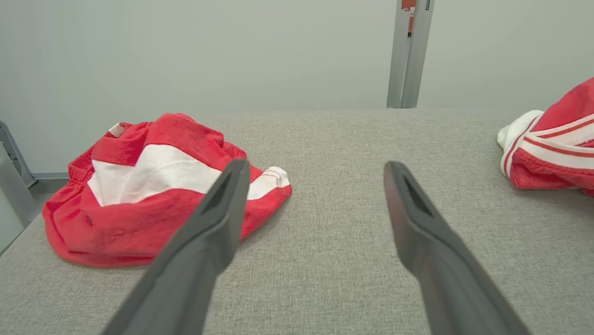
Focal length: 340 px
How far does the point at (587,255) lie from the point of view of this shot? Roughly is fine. 24 cm
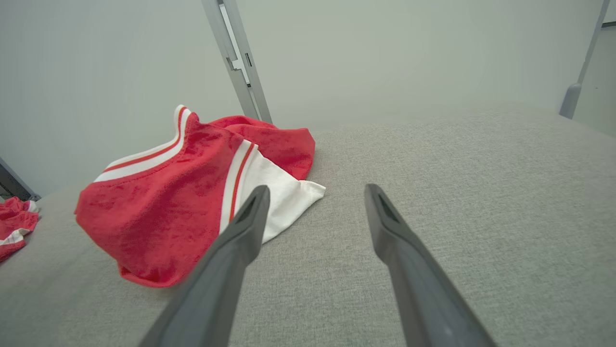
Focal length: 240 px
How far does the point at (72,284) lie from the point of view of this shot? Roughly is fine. 24 cm
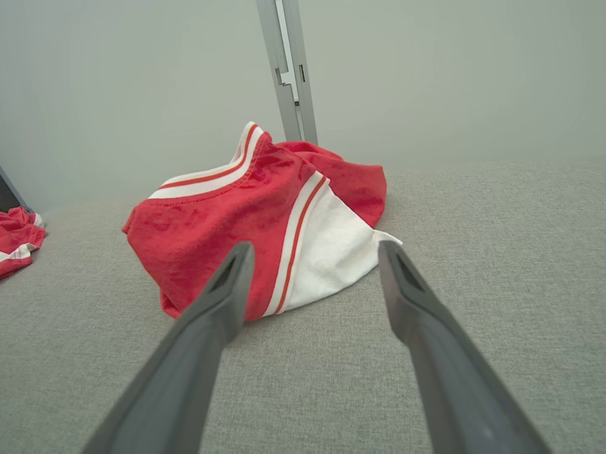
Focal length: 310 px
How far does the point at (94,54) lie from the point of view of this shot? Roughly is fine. 73 cm
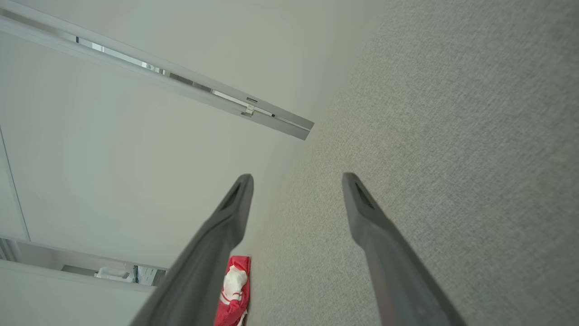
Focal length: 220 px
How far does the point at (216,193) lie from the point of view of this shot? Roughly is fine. 92 cm
